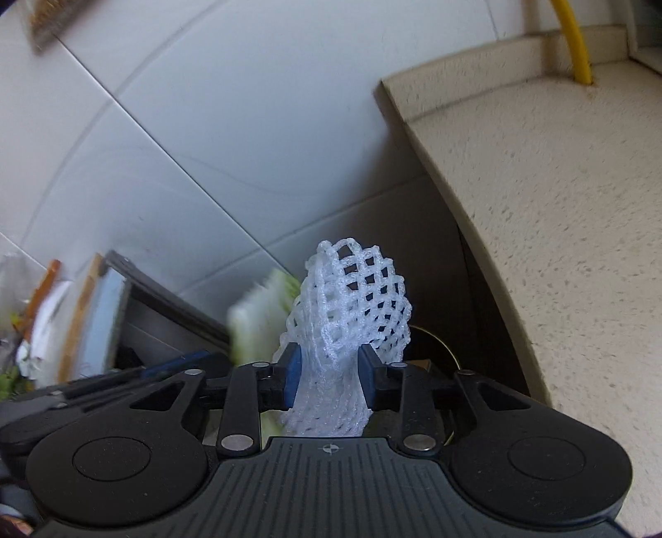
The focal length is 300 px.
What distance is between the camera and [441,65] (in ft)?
0.651

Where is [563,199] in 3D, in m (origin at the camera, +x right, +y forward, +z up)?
(0.130, 0.133, 0.045)

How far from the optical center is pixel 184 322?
0.417 metres

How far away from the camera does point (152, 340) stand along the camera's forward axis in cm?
52.3

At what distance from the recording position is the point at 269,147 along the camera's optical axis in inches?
10.41

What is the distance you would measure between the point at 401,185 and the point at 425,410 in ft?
0.923

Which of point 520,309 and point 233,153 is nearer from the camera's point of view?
point 520,309

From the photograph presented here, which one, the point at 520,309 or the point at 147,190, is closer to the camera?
the point at 520,309

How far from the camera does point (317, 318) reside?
13.5cm

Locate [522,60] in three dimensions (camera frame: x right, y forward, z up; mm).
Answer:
(171, 183, 194)

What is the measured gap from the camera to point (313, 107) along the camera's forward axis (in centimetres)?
23.8

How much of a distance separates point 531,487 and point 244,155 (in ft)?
0.985

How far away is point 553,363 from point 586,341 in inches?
0.75

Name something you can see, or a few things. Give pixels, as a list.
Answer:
- white foam net [352,306]

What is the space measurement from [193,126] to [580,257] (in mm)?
300

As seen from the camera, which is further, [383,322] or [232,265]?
[232,265]

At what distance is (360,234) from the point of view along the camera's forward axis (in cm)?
36.4

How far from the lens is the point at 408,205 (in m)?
0.333
